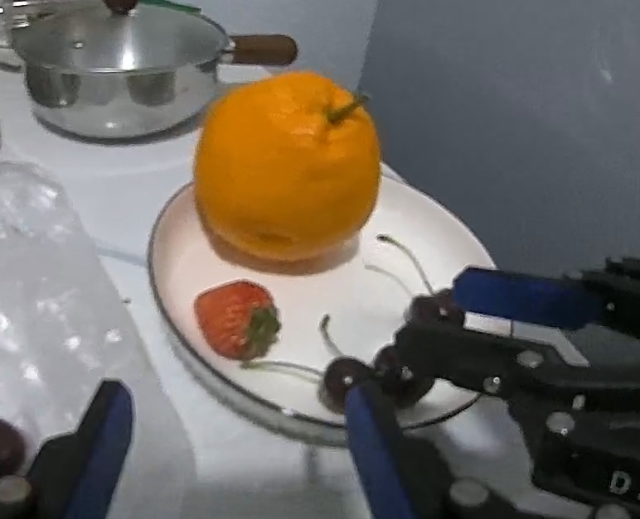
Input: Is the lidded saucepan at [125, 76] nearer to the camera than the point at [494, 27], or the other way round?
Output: The lidded saucepan at [125, 76]
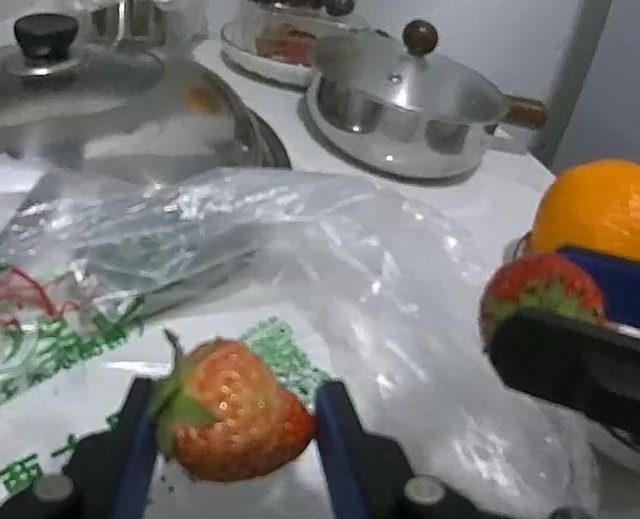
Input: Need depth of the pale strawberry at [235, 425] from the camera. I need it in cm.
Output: 10 centimetres
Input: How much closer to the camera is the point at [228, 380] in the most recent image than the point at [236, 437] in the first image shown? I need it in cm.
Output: 10 centimetres
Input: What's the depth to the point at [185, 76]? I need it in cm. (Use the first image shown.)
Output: 33 centimetres
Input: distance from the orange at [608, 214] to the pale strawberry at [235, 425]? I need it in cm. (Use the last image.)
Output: 22 centimetres
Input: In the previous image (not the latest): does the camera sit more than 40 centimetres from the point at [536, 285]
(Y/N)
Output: N
